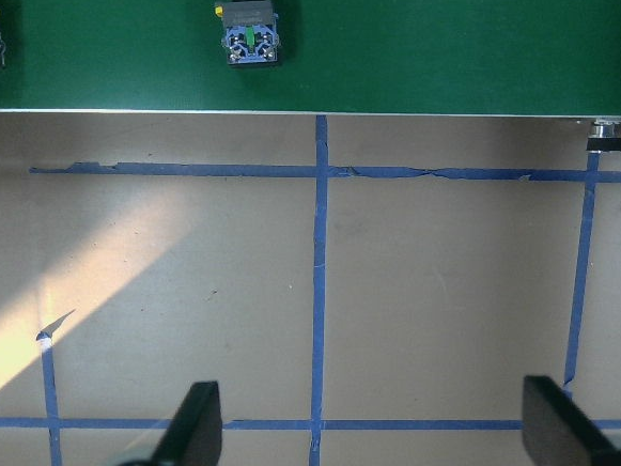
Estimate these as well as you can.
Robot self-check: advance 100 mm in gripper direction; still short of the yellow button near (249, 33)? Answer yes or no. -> Yes.
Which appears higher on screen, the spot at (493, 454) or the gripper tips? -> The gripper tips.
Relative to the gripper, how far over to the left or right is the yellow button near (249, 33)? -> 64 mm left.
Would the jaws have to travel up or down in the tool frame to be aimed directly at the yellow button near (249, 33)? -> Up.
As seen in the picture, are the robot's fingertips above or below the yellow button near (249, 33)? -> Below.
